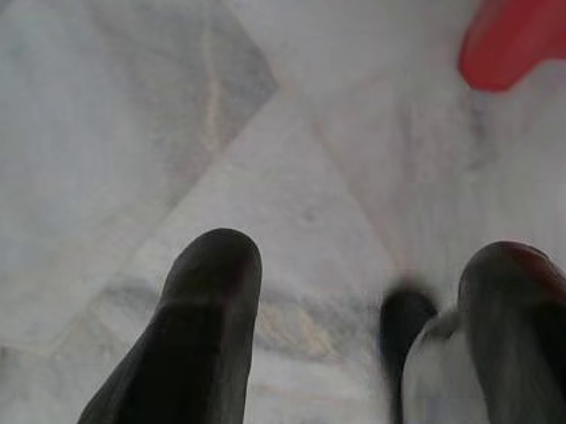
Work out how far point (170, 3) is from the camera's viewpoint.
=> 682 mm
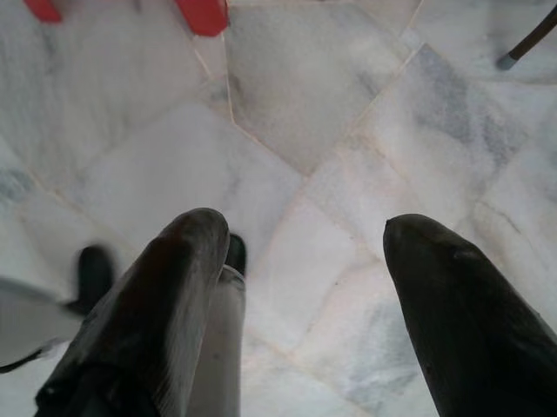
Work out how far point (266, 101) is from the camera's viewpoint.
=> 635 mm
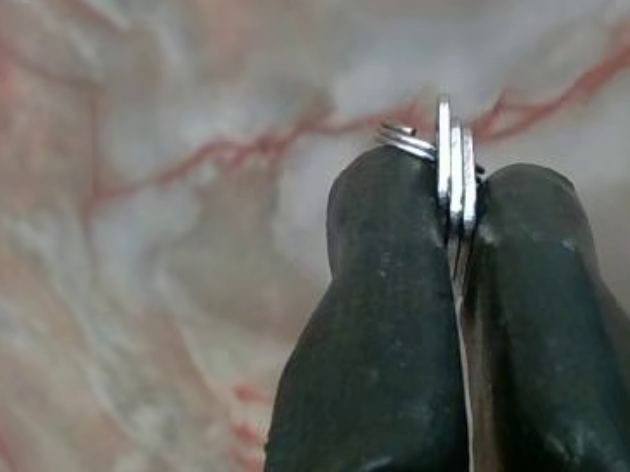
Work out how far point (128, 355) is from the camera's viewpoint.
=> 304 mm
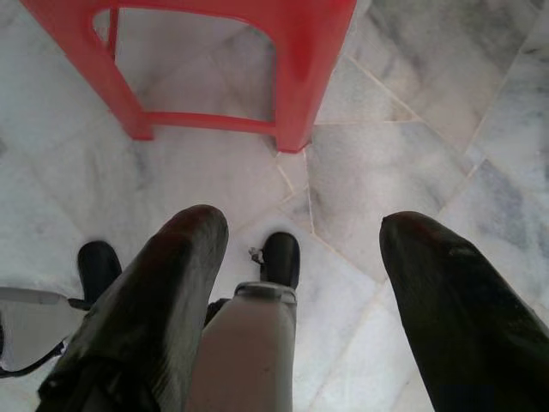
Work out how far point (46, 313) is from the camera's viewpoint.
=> 535 mm
